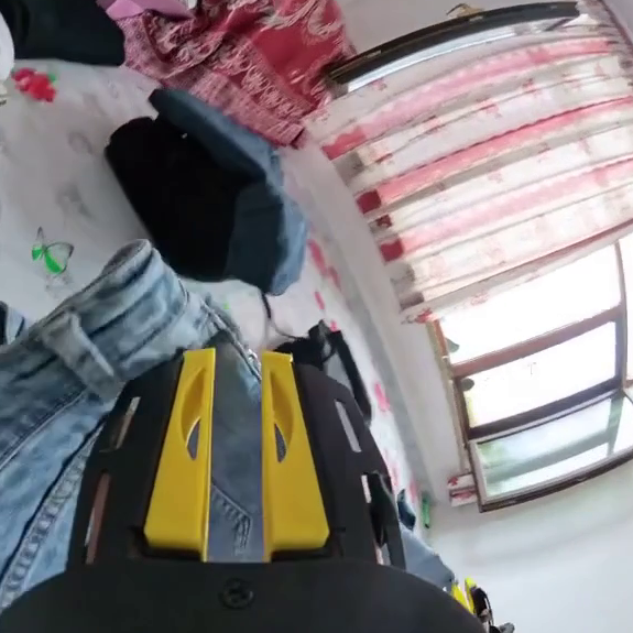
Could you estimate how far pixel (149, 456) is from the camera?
Close to 2.6 inches.
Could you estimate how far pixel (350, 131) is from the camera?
Close to 61.9 inches.
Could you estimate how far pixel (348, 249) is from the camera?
Close to 71.3 inches.
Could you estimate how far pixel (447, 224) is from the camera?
Close to 65.1 inches.
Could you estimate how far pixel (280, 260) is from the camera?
Close to 14.5 inches.
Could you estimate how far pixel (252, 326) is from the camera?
Close to 24.6 inches.
